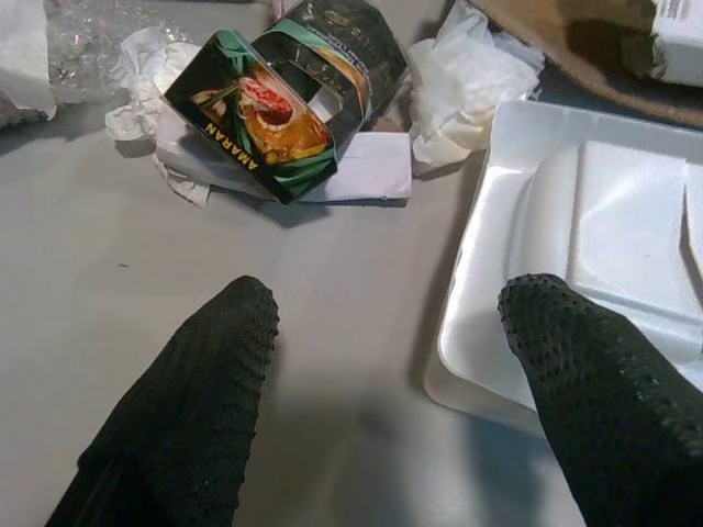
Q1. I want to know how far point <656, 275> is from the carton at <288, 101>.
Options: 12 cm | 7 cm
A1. 12 cm

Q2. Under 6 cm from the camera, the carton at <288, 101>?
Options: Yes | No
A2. No

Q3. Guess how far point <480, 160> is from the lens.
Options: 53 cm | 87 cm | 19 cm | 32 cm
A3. 19 cm

